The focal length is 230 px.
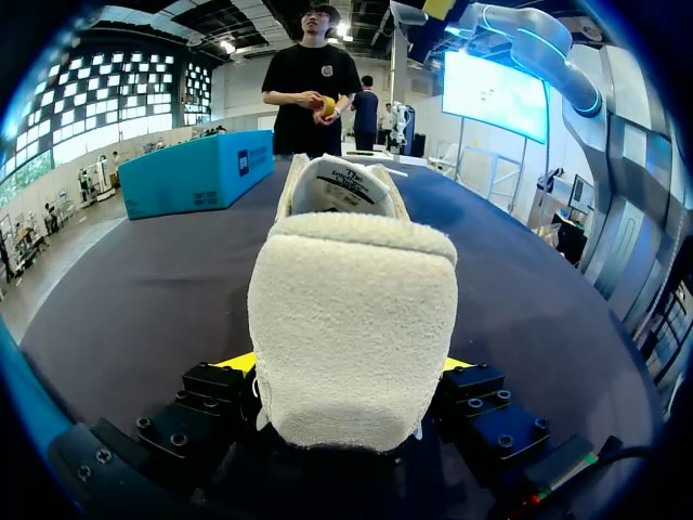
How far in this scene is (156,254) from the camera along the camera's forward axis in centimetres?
24.1

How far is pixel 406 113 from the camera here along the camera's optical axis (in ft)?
10.239

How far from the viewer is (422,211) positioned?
1.309ft

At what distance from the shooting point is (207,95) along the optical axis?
4.327m

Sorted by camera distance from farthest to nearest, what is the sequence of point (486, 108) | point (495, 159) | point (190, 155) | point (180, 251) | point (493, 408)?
point (495, 159) → point (486, 108) → point (190, 155) → point (180, 251) → point (493, 408)

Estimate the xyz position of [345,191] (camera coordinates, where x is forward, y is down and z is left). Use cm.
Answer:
(10.9, -3.7, -0.1)

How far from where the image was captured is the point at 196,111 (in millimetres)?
4298

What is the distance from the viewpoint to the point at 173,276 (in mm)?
204

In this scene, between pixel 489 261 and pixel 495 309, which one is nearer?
pixel 495 309

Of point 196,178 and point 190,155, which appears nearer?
point 190,155

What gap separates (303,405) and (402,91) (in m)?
6.124

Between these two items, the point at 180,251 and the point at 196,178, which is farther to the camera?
the point at 196,178

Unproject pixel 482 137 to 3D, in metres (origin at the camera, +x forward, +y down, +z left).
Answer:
(2.627, -1.957, -2.100)

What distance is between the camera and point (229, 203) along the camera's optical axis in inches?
15.01

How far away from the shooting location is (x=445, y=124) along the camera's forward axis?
342.8cm

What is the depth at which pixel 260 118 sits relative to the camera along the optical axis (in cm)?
463.3

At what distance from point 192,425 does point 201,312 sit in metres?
0.153

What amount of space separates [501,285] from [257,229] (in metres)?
0.326

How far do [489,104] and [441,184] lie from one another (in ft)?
5.203

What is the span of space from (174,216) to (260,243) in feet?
0.848

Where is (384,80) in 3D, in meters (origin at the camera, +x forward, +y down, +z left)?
(4.546, -4.889, -1.064)

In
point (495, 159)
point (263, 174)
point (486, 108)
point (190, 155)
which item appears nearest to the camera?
point (190, 155)

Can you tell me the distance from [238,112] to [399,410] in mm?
7063
